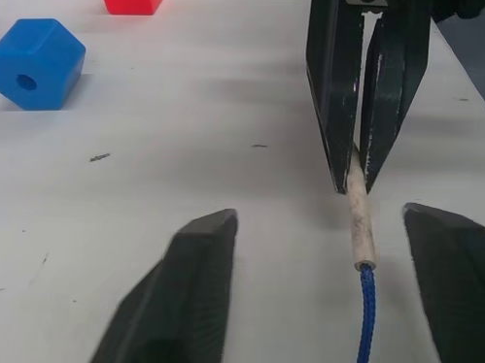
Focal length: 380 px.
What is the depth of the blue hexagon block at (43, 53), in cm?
16.9
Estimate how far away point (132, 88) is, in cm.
18.3
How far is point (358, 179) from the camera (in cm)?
10.9
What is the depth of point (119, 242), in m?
0.122
